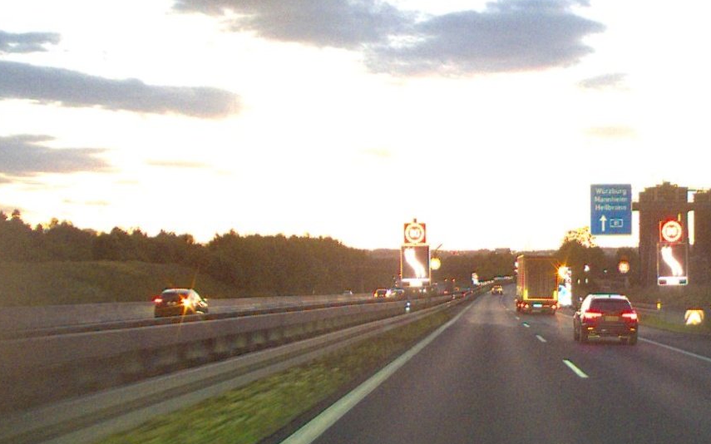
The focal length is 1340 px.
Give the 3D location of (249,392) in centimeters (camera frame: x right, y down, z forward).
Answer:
(-124, 193, 1609)

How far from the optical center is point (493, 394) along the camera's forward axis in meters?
19.7

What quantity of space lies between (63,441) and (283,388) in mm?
9503

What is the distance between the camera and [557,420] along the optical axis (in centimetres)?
1554

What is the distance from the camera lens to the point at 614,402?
1831cm

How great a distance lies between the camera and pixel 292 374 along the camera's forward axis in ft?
65.2

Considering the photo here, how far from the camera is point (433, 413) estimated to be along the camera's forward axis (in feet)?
54.8

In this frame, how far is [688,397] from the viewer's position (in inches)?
758

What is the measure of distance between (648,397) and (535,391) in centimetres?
183

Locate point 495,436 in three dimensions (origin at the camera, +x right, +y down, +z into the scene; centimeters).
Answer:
(147, 216, 1404)

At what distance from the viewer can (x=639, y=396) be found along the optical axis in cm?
1915

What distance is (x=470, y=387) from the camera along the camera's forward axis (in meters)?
21.0

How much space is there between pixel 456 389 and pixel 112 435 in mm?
11181

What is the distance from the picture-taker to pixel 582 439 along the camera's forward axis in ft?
44.6

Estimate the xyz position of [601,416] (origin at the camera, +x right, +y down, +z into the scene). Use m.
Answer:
(3.01, 2.28, 16.22)
